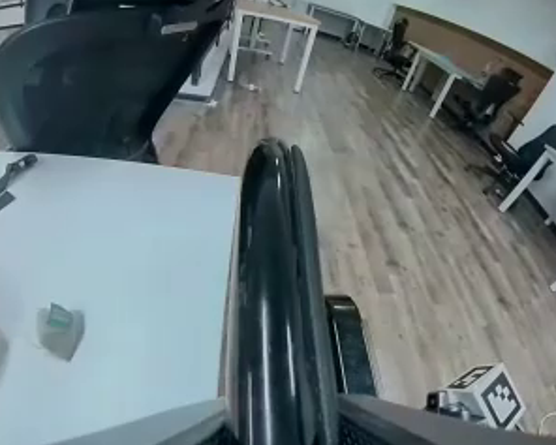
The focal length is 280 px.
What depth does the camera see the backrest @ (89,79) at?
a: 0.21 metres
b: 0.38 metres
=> b
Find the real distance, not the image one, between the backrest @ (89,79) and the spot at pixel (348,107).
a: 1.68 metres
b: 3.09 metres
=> b
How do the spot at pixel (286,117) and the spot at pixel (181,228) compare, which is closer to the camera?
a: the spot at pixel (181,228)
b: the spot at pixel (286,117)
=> a
